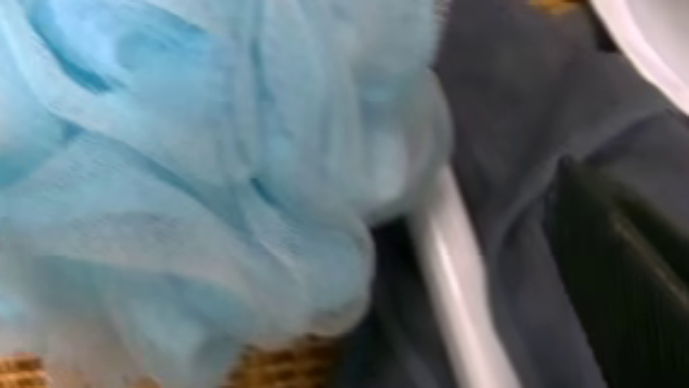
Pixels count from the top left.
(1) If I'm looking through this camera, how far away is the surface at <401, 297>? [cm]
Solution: 22.3 centimetres
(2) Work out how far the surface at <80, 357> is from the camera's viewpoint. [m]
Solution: 0.155 metres
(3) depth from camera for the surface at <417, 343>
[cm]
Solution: 22.2 centimetres
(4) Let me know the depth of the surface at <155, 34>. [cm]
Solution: 13.5 centimetres
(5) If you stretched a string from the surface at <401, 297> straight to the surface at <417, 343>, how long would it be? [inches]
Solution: 0.5 inches
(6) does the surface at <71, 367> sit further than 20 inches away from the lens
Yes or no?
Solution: No
